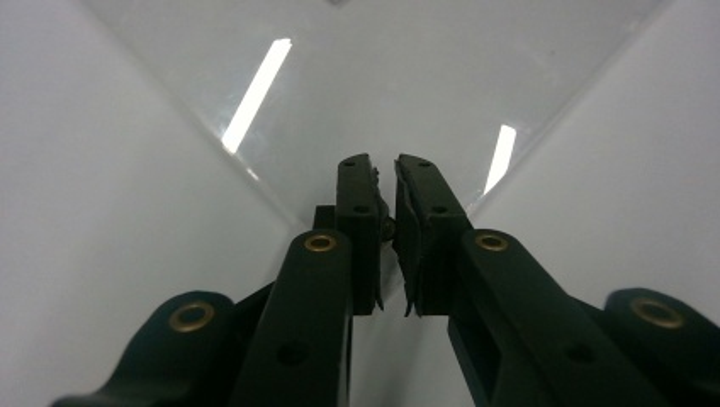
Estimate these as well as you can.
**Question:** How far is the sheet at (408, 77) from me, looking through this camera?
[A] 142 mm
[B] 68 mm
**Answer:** [A]

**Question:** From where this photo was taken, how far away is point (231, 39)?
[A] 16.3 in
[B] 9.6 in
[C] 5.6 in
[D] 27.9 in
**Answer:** [C]

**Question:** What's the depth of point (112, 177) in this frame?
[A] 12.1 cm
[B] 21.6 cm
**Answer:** [A]

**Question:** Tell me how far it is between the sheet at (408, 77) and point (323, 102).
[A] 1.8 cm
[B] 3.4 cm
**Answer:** [B]

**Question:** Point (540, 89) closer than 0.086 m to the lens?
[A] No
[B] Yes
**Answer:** [A]

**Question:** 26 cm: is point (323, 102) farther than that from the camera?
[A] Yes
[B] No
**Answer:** [B]

